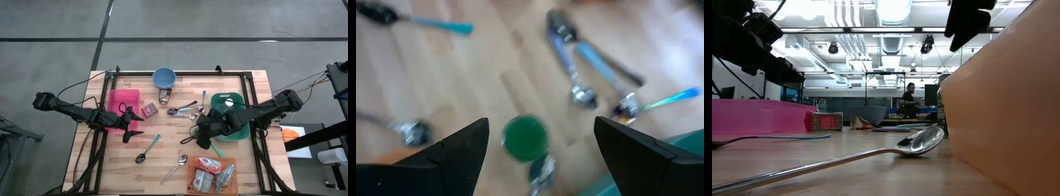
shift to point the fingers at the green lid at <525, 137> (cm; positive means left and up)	(+1.4, -3.9)
